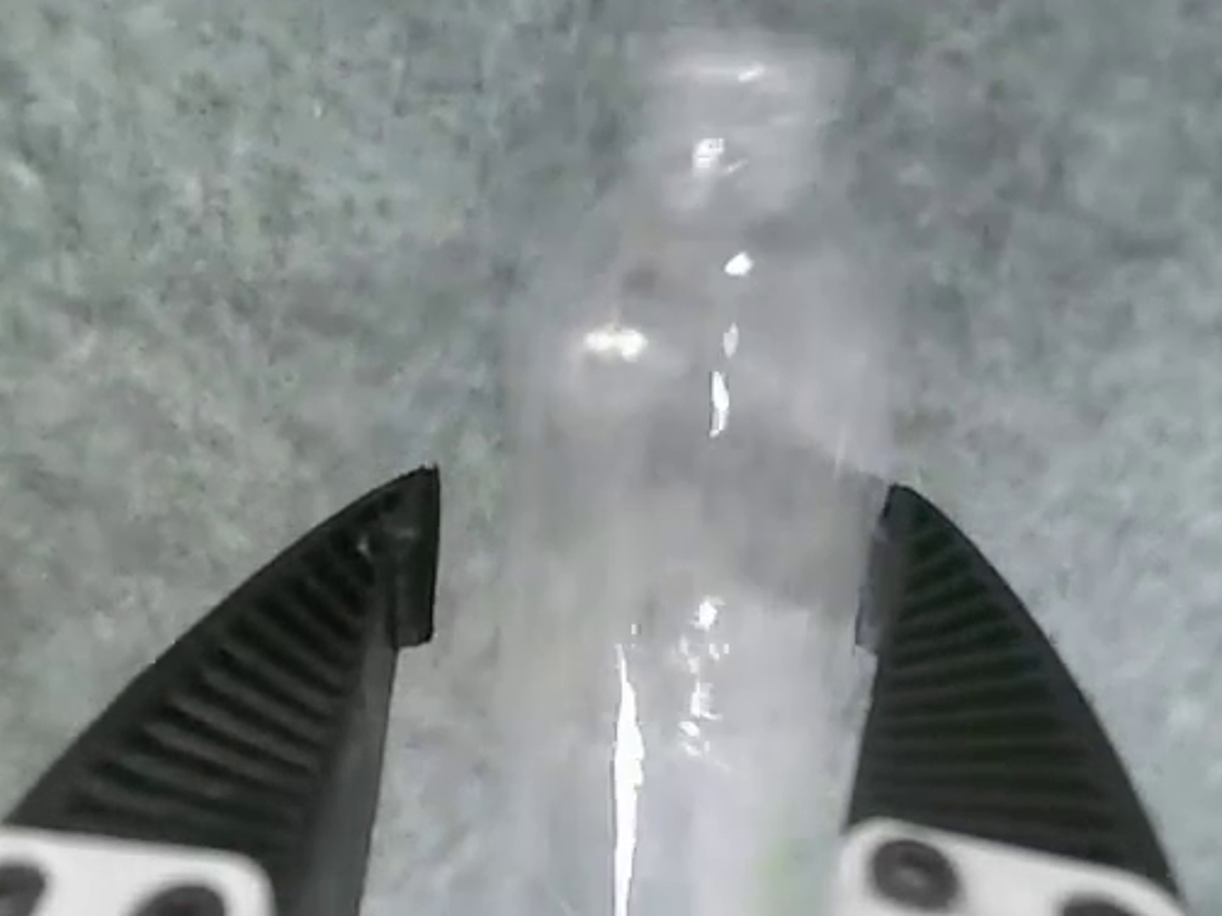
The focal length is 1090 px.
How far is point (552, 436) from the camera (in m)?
0.149
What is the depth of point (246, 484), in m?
0.154
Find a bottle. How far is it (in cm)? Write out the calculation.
Location: (698, 394)
Edges: (517, 471), (884, 485)
Size in the image = sqrt((884 - 517)^2 + (485 - 471)^2) = 367 px
Actual size ≈ 5.0 cm
Distance from the camera = focal length * actual size / size in the image = 1090 * 5.0 / 367 = 14.9 cm
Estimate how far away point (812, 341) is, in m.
0.141
